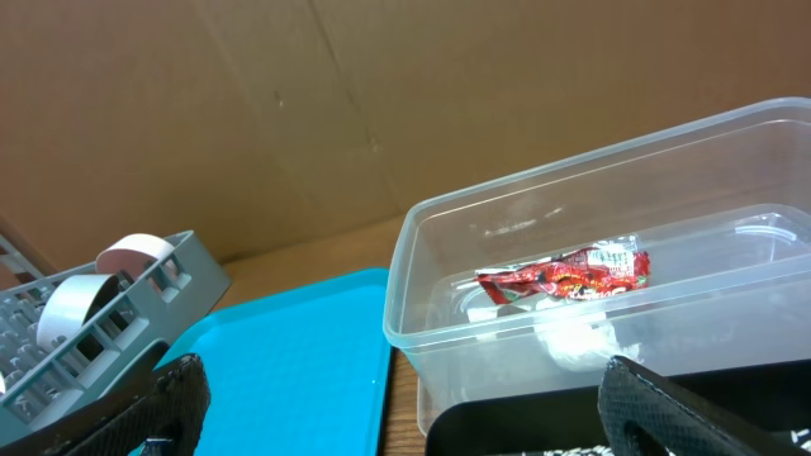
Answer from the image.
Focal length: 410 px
**Question:** Quick one: lateral offset from the jaws to the crinkled red snack wrapper seen at (603, 270)? (Unit: cm)
**Answer:** right by 15.4 cm

**Question:** Looking down the gripper's axis, how far ahead of the tips is the crinkled red snack wrapper seen at (603, 270)? (Unit: cm)
**Answer:** 20.1 cm

